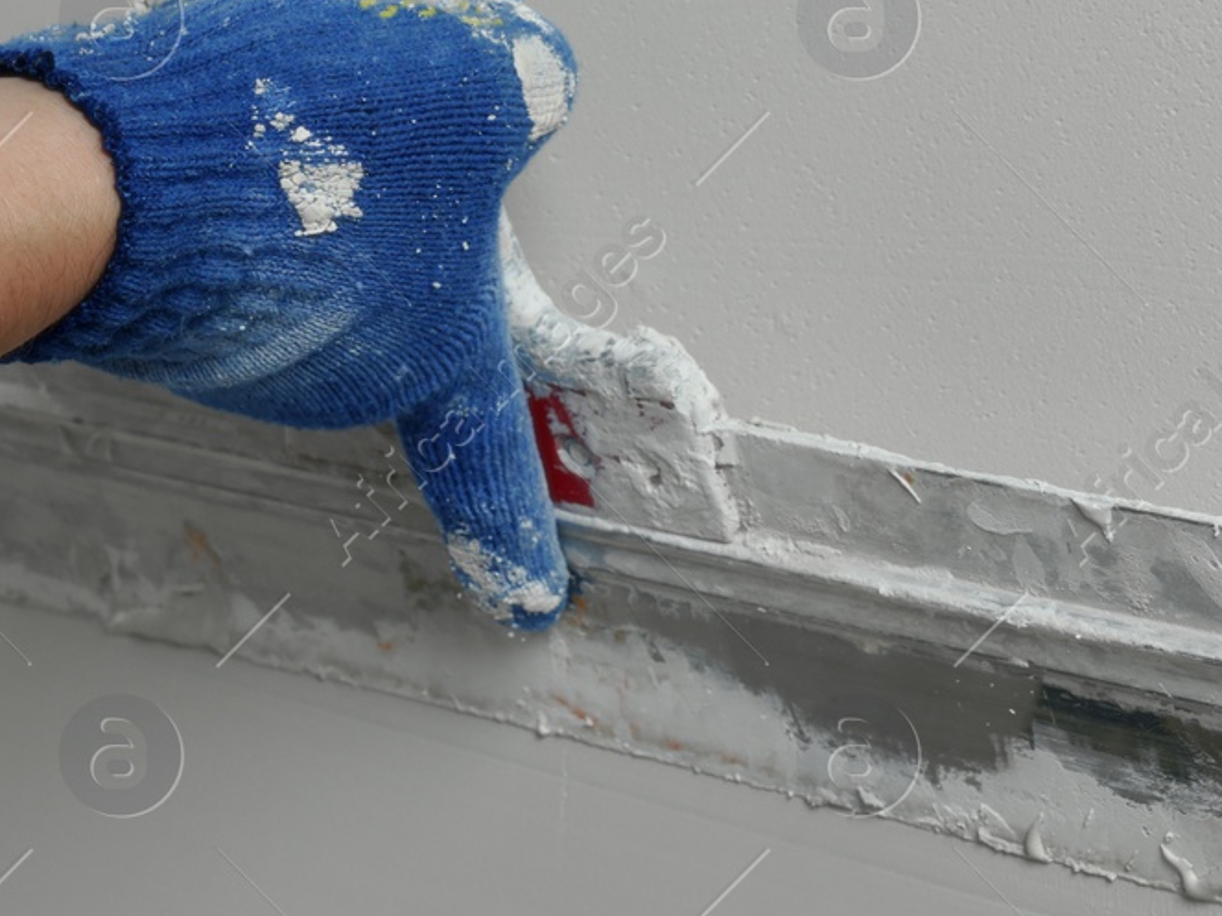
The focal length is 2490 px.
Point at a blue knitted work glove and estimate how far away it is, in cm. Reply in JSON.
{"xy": [323, 216], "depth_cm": 60.6}
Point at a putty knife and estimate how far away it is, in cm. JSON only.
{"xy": [727, 599], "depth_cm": 70.2}
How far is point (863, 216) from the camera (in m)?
0.669
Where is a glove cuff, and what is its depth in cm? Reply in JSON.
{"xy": [155, 207], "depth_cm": 58.5}
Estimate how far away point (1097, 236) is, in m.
0.630
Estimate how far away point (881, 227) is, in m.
0.666
